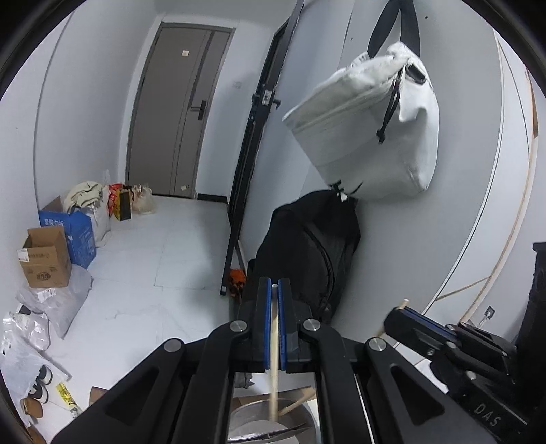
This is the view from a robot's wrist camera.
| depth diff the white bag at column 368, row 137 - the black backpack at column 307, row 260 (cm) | -14 |
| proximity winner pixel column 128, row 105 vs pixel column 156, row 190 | pixel column 128, row 105 |
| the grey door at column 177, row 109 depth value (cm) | 175 |
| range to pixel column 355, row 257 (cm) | 43 |
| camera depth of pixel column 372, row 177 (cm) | 27 |
